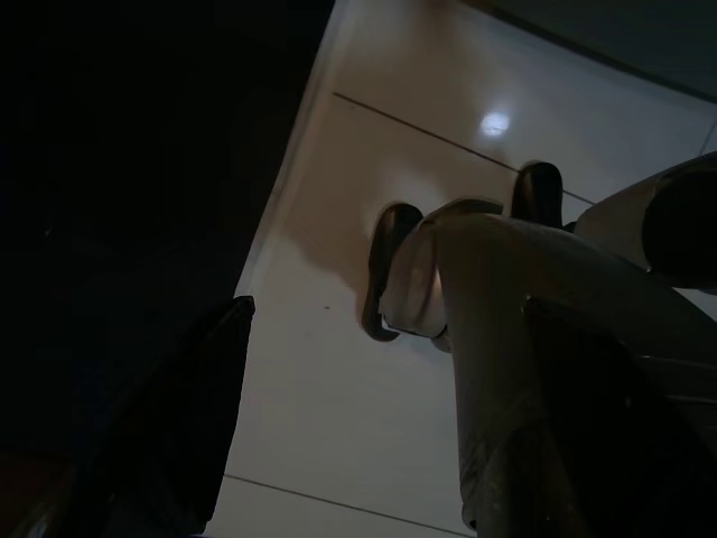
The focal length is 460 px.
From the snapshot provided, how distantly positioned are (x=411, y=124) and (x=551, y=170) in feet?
0.694

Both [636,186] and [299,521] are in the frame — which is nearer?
[636,186]

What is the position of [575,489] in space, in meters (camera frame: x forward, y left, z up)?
(0.081, -0.038, -0.040)

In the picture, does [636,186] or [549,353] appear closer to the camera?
[549,353]

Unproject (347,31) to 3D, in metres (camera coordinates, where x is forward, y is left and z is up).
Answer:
(0.617, 0.019, 0.319)

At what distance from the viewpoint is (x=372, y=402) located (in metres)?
0.705

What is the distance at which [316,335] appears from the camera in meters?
0.671

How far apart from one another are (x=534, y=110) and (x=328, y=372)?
0.494 metres

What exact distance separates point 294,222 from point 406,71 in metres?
0.263

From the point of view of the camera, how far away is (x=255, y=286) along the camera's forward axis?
0.646m

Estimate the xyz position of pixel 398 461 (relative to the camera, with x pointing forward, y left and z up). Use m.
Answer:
(0.733, -0.059, -0.317)

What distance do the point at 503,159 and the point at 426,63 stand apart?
0.176m

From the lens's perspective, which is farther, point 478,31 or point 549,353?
point 478,31

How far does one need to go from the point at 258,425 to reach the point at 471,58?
2.015 feet

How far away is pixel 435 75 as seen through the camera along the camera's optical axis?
2.093 feet

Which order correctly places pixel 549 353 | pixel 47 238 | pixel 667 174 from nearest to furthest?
pixel 549 353 < pixel 667 174 < pixel 47 238

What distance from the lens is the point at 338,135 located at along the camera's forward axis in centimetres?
63.3

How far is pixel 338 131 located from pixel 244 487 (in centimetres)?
54.7

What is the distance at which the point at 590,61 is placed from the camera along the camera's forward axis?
65.2 cm

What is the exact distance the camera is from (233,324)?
0.318 ft

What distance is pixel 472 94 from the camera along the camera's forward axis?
64.9 centimetres

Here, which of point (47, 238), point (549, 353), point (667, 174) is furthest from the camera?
point (47, 238)

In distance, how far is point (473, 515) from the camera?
0.432 feet
